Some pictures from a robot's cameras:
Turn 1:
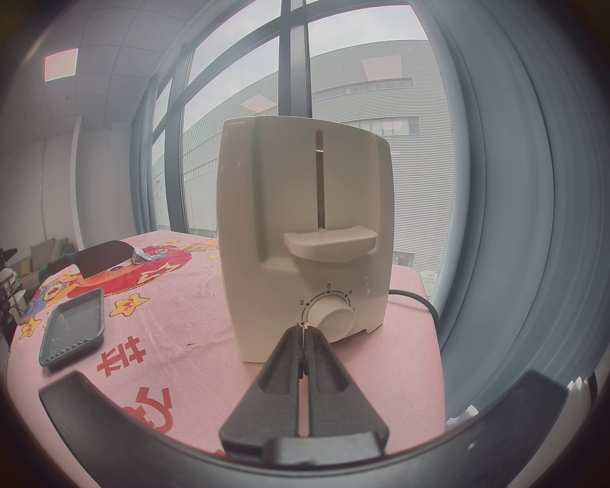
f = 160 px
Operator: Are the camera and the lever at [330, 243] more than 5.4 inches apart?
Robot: No
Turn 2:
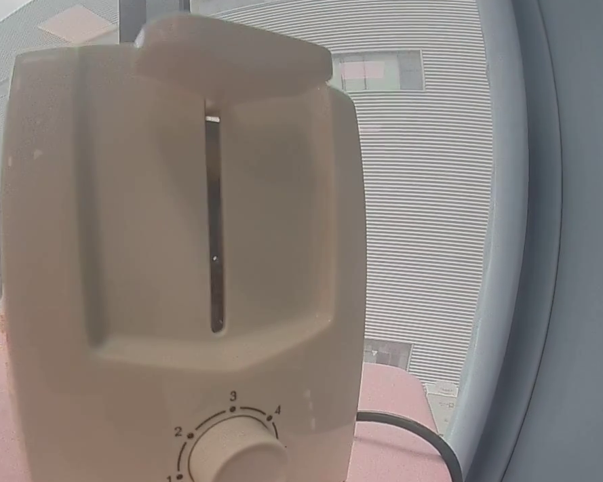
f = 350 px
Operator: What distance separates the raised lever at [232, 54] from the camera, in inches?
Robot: 2.9 inches
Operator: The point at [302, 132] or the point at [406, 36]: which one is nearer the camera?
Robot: The point at [302, 132]
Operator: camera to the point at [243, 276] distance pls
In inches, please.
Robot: 4.1 inches
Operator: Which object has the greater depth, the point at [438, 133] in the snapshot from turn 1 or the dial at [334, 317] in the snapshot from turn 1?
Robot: The point at [438, 133] in the snapshot from turn 1
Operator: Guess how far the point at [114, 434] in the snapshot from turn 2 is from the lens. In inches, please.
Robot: 2.9 inches
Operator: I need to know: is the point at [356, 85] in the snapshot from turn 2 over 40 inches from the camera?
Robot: No
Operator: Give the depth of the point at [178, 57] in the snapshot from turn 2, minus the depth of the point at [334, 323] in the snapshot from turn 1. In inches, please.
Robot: -0.8 inches
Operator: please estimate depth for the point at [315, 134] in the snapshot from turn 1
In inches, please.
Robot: 3.3 inches
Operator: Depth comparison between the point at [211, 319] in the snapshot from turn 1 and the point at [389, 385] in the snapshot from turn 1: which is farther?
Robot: The point at [211, 319] in the snapshot from turn 1
